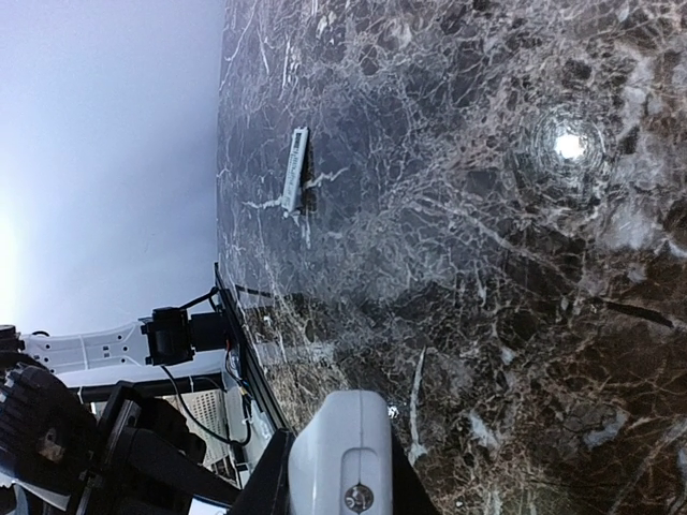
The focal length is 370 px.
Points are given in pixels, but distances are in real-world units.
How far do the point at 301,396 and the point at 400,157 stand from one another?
214 millimetres

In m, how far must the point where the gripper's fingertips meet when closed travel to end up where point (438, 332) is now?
0.06

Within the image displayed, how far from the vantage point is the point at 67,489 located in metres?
0.09

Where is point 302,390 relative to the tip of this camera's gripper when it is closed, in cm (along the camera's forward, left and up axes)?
(18.4, 2.5, -5.2)

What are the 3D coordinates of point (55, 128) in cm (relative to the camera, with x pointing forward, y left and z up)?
(53.0, 52.6, 24.7)

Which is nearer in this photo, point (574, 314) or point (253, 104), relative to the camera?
point (574, 314)

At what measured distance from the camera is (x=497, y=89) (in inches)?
3.64

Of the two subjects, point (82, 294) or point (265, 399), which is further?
point (82, 294)

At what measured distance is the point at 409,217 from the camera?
0.14 metres

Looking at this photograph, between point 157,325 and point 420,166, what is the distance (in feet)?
1.61

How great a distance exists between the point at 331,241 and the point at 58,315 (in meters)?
0.74

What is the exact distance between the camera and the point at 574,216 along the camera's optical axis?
0.249 ft

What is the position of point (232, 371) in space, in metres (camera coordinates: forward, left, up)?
(0.621, 0.180, -0.203)

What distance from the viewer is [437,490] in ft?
0.20

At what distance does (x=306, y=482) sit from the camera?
61 mm

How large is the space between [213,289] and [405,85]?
638mm

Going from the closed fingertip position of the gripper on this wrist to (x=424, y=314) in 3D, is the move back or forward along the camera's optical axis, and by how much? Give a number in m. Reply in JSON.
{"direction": "forward", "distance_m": 0.041}

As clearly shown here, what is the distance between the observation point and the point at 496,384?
4.02 inches

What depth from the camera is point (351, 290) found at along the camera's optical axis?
0.19 metres

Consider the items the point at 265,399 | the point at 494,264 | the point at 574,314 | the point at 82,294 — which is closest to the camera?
the point at 574,314

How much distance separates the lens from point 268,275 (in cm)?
34.0

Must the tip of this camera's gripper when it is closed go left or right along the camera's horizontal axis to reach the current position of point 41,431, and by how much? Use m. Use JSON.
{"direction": "left", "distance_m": 0.088}

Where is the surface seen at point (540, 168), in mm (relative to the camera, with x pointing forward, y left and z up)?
(84, -54, 23)

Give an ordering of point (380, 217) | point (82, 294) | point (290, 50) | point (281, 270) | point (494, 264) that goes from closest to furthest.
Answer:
point (494, 264), point (380, 217), point (290, 50), point (281, 270), point (82, 294)

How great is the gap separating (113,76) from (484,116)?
71.1 centimetres

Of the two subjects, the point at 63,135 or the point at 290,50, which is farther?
the point at 63,135

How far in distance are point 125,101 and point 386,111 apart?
0.64m
